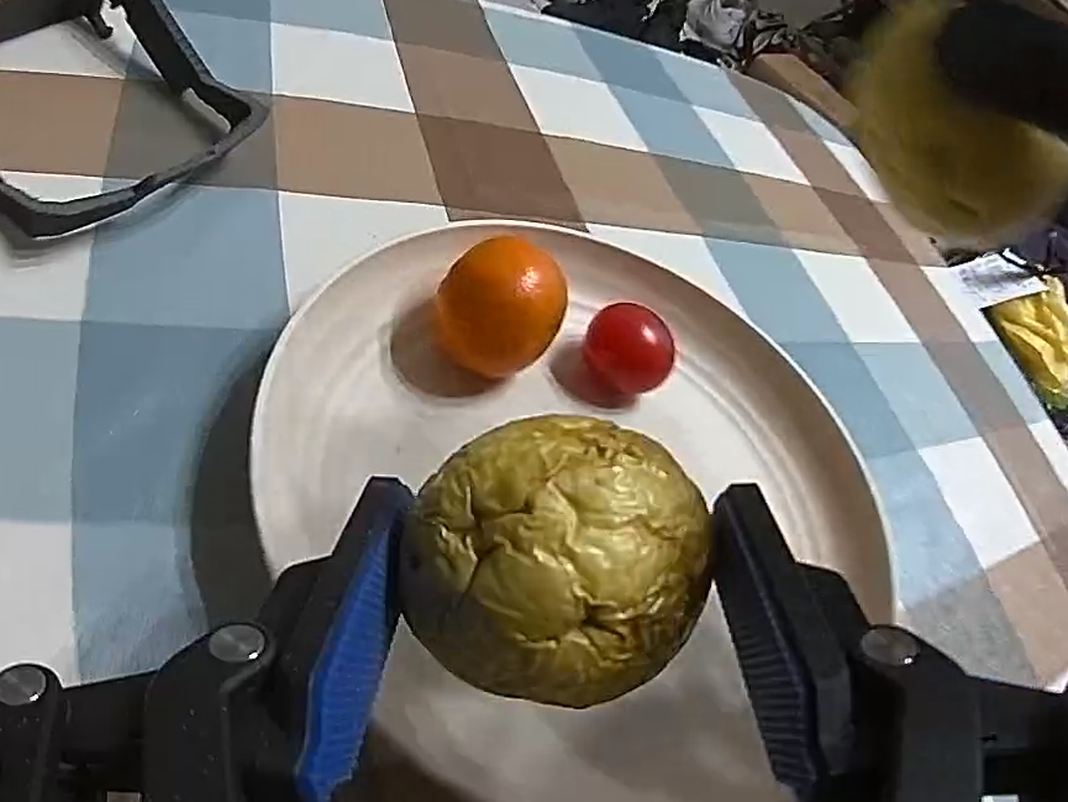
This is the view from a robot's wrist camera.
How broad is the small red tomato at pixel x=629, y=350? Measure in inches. 1.2 inches
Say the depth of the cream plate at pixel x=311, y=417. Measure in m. 0.188 metres
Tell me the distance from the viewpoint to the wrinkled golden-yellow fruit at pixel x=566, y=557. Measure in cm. 9.1 centimetres
